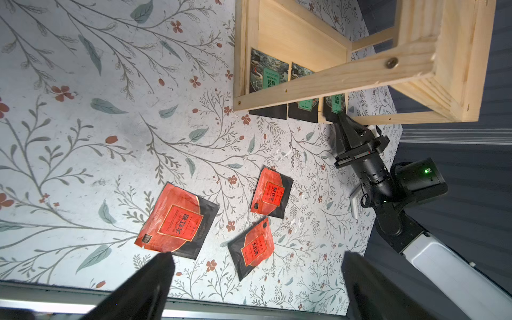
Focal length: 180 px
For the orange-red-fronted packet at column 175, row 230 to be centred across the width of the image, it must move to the right.
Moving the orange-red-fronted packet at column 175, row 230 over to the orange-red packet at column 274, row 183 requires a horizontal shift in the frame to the right.
